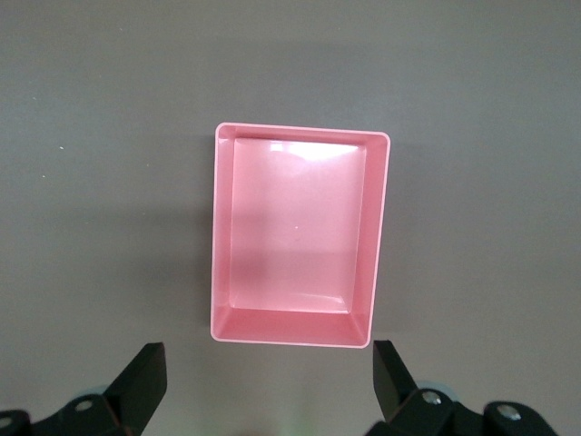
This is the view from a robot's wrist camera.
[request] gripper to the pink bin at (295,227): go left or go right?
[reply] right
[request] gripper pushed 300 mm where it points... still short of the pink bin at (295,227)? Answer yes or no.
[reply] Yes.
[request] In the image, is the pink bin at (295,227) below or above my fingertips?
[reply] Above.
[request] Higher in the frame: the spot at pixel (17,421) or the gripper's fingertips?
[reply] The gripper's fingertips.
